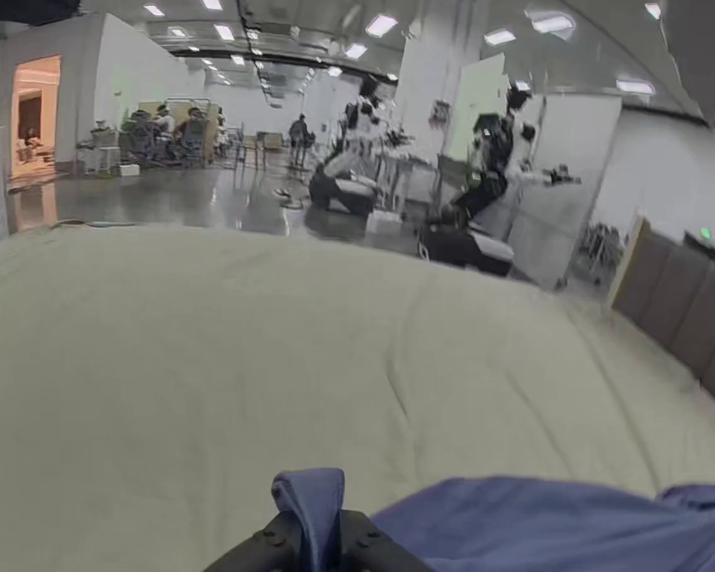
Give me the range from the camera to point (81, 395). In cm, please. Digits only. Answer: 26.4
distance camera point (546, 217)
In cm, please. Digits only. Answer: 297.8
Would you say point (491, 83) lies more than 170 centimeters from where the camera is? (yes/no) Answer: Yes
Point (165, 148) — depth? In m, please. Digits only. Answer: 5.675
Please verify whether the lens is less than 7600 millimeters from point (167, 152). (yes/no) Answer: Yes
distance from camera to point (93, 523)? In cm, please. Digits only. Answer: 15.9
